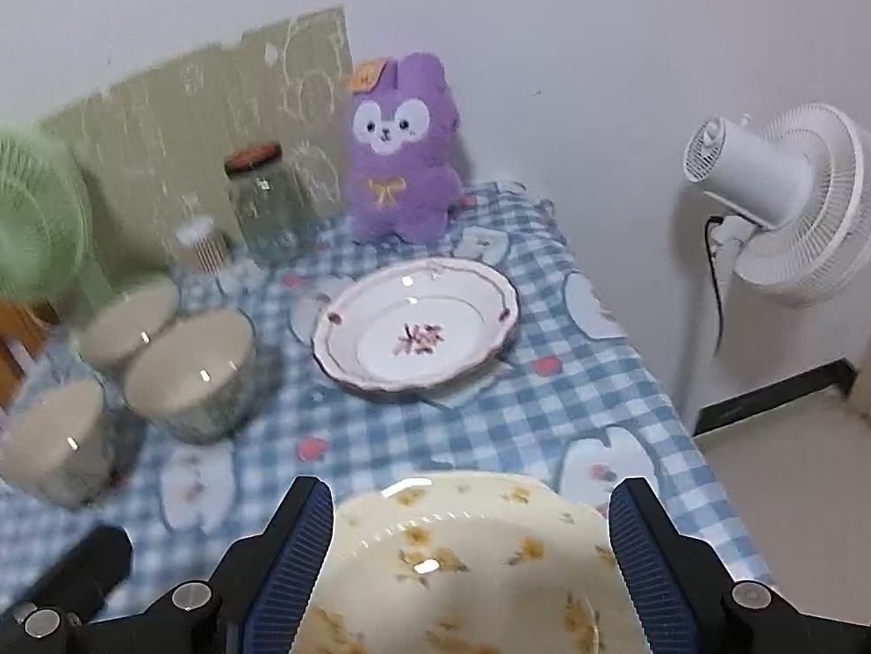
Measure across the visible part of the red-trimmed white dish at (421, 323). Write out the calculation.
Actual size ~ 17.4 cm
Edge pixels: (314, 351), (516, 300)
Apparent size = sqrt((516 - 314)**2 + (351 - 300)**2) = 208 px
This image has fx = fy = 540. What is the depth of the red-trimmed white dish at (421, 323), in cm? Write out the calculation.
Depth = focal length * actual size / apparent size = 540 * 17.4 / 208 = 45.2 cm
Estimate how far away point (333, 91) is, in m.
0.60
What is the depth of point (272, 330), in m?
0.53
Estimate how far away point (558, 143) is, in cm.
70.4
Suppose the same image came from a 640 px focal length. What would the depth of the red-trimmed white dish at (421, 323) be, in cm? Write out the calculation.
Depth = focal length * actual size / apparent size = 640 * 17.4 / 208 = 53.5 cm
